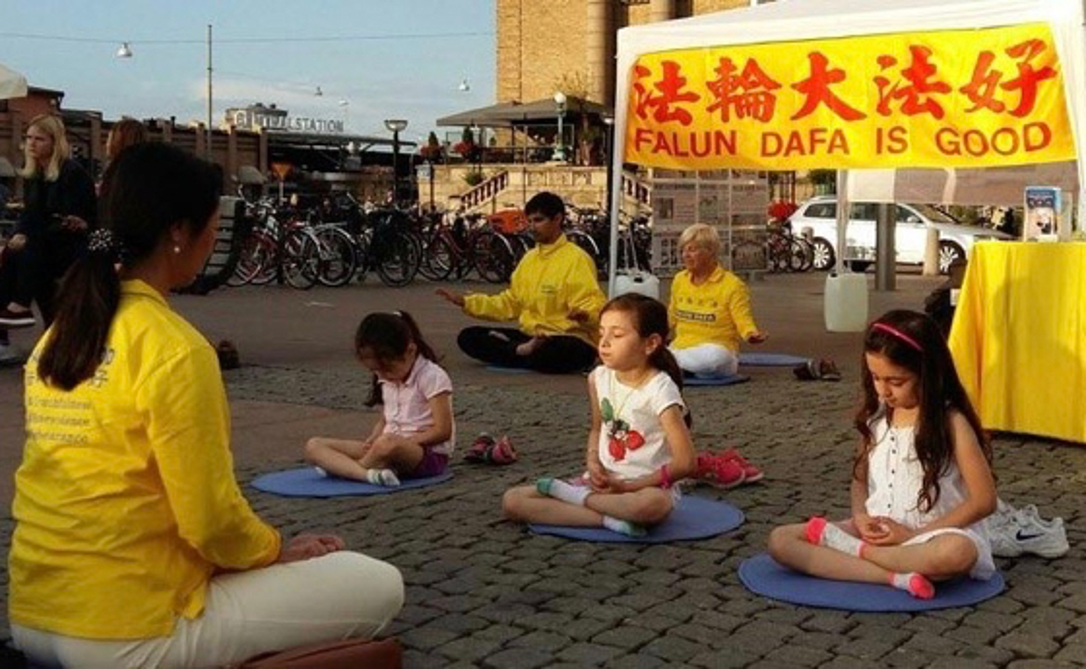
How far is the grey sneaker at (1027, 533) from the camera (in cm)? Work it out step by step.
Opposite edges: (986, 529), (1066, 529)
True size across the view ≈ 28.1 cm
Size in the image = 1066 − 986 = 80 px
Focal length ≈ 1500 px
Distance from the camera = focal length × true size ÷ size in the image = 1500 × 28.1 ÷ 80 = 526.9 cm
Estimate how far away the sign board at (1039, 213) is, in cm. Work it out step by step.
Opposite edges: (1042, 186), (1042, 240)
True size across the view ≈ 30.5 cm
Size in the image = 240 − 186 = 54 px
Distance from the camera = focal length × true size ÷ size in the image = 1500 × 30.5 ÷ 54 = 847.2 cm
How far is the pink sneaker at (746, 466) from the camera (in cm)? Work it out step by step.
Opposite edges: (722, 452), (759, 481)
True size across the view ≈ 20.7 cm
Size in the image = √((759 − 722)² + (481 − 452)²) = 47 px
Distance from the camera = focal length × true size ÷ size in the image = 1500 × 20.7 ÷ 47 = 660.6 cm
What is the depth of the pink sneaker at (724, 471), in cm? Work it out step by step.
Opposite edges: (696, 473), (747, 473)
True size across the view ≈ 22.3 cm
Size in the image = 747 − 696 = 51 px
Distance from the camera = focal length × true size ÷ size in the image = 1500 × 22.3 ÷ 51 = 655.9 cm
